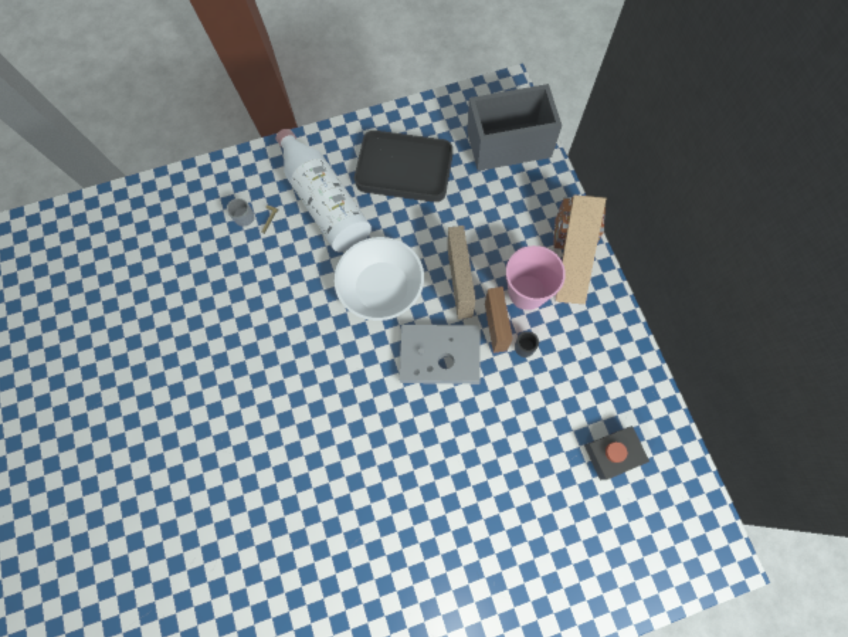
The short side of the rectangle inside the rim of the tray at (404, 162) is 10.5 centimetres.
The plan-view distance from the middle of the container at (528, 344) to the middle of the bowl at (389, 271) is 24.5 centimetres.
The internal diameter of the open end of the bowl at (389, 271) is 12.9 centimetres.
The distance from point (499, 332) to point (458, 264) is 11.7 centimetres.
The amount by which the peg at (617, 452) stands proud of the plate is 1.1 centimetres.
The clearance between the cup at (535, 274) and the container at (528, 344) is 3.9 centimetres.
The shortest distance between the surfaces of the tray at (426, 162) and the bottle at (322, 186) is 2.5 centimetres.
